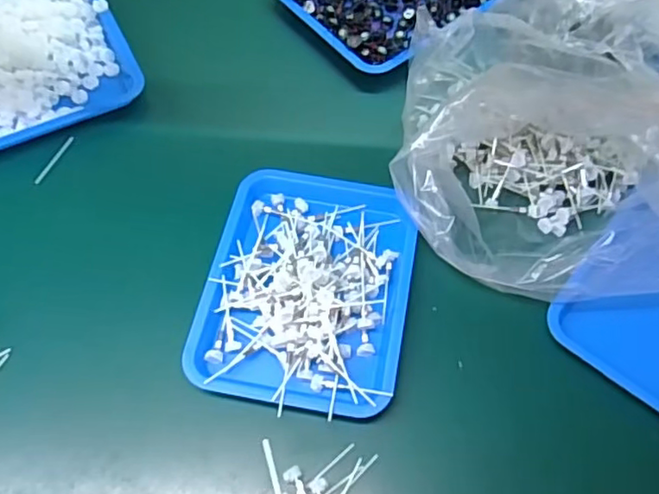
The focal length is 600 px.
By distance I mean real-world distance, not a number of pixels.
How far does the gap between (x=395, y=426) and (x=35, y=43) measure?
73.8 cm

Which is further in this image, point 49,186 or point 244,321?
point 49,186

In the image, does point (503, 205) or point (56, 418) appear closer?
point (56, 418)

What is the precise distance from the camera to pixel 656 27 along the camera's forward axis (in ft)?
2.528

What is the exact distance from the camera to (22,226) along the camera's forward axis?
2.491 feet

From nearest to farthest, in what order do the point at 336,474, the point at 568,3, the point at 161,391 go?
the point at 336,474
the point at 161,391
the point at 568,3

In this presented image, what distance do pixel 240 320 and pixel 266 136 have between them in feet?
1.029

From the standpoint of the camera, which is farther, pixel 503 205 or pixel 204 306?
pixel 503 205

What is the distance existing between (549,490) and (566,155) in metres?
0.400

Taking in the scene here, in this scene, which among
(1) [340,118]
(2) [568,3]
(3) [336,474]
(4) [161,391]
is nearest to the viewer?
(3) [336,474]

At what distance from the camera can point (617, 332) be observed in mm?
688

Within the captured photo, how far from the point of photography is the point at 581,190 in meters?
0.749

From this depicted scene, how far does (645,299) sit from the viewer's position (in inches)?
28.55

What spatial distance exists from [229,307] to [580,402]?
401mm

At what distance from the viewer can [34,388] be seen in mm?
657

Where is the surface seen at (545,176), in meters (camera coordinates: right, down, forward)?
(0.277, -0.090, 0.756)

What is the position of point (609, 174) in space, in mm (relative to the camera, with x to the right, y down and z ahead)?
(365, -95, 766)

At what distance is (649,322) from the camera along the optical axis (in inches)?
27.73

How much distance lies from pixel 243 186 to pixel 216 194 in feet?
0.292

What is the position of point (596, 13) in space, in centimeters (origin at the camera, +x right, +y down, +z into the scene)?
(33.2, -29.1, 73.0)

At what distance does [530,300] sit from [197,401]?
1.294ft

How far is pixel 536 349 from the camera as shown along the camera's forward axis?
0.669m

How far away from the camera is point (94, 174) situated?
816 millimetres
